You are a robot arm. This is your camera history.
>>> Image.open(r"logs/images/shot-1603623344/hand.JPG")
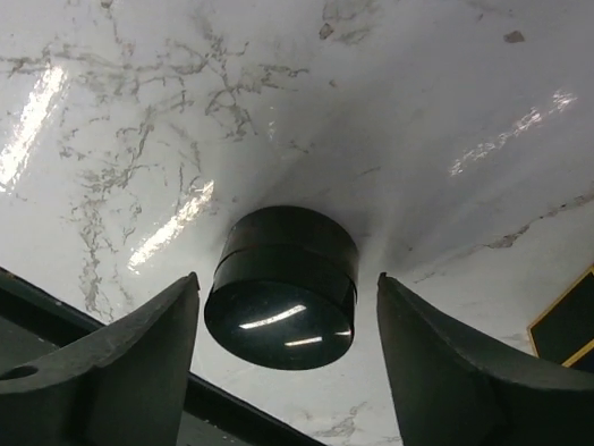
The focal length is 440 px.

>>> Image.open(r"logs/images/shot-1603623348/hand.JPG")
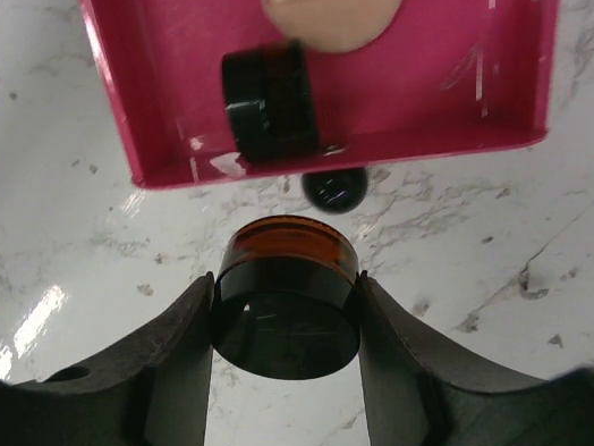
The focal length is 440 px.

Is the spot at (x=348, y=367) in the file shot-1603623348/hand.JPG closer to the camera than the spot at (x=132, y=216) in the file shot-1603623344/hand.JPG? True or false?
False.
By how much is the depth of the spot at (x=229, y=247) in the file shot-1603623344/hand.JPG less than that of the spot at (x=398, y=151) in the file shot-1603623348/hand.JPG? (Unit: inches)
1.6 in.
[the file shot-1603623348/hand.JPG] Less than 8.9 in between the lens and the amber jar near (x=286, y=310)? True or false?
True.
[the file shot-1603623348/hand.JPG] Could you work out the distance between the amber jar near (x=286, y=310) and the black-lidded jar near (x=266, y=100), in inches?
3.2 in.
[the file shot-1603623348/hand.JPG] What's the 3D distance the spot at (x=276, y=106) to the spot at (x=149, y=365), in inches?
4.5 in.
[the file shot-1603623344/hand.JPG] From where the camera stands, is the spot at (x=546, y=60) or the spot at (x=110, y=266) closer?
The spot at (x=546, y=60).
